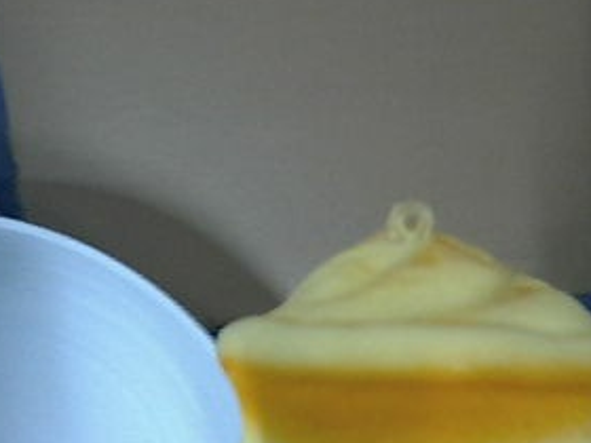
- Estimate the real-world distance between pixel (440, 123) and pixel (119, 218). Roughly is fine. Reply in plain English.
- As the crow flies, pixel (440, 123) to pixel (119, 218) is 0.11 m.
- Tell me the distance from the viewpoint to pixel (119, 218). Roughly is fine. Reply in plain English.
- Pixel (119, 218) has a depth from the camera of 0.32 m.
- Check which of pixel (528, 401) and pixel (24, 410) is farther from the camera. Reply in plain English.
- As for pixel (528, 401) and pixel (24, 410), the farther away is pixel (24, 410).
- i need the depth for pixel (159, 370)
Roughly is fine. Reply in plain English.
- The distance from the camera to pixel (159, 370) comes out to 0.32 m.
